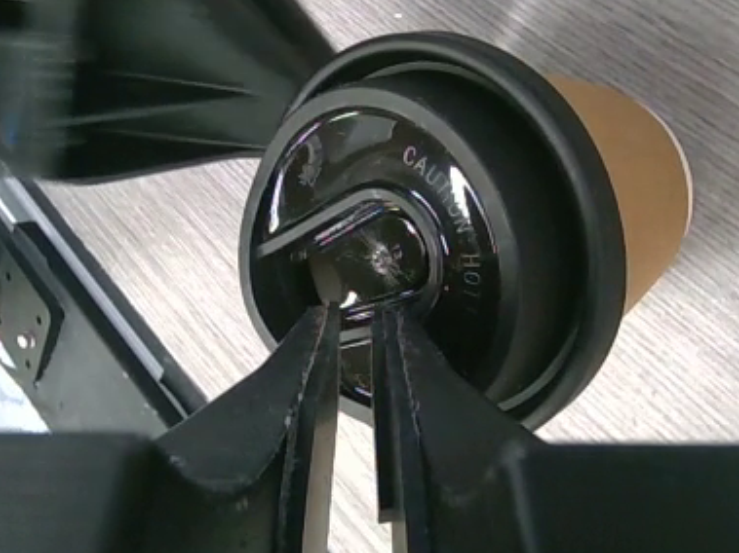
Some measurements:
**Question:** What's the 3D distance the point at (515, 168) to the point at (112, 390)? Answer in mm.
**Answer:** 360mm

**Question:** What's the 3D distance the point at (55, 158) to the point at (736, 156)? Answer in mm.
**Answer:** 171mm

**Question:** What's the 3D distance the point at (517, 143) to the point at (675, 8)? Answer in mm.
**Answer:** 100mm

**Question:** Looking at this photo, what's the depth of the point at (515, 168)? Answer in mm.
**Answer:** 131mm

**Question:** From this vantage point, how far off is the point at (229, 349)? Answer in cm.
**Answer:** 36.0cm

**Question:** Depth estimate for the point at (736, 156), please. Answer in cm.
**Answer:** 19.9cm

